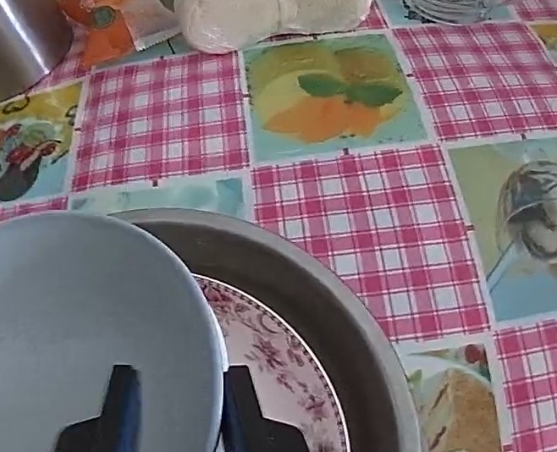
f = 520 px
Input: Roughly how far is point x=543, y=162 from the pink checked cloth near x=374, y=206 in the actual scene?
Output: 12.1 cm
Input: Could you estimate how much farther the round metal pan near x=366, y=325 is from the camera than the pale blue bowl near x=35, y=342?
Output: 5.7 cm
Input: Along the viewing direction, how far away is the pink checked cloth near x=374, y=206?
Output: 30.1 cm
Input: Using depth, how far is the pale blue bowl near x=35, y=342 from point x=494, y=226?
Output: 24.9 cm
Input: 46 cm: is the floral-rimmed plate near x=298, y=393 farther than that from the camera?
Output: no
